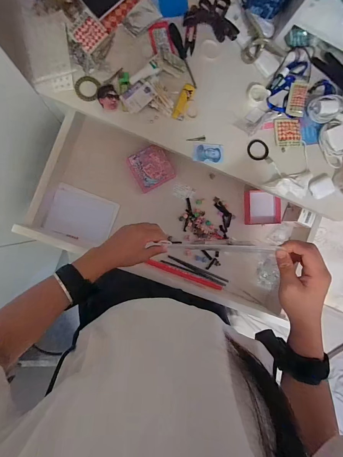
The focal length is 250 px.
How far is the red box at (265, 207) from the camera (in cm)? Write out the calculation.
Opposite edges: (243, 207), (281, 207)
True size: about 10.4 cm
Size in pixels = 281 - 243 = 38 px
Distance = focal length * true size / size in pixels = 250 * 10.4 / 38 = 68.4 cm
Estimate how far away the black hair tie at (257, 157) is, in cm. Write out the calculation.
Opposite edges: (246, 150), (269, 150)
True size: about 5.1 cm
Size in pixels = 269 - 246 = 23 px
Distance = focal length * true size / size in pixels = 250 * 5.1 / 23 = 55.4 cm
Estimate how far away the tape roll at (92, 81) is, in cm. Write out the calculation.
Opposite edges: (74, 85), (100, 85)
True size: about 5.6 cm
Size in pixels = 100 - 74 = 26 px
Distance = focal length * true size / size in pixels = 250 * 5.6 / 26 = 53.8 cm
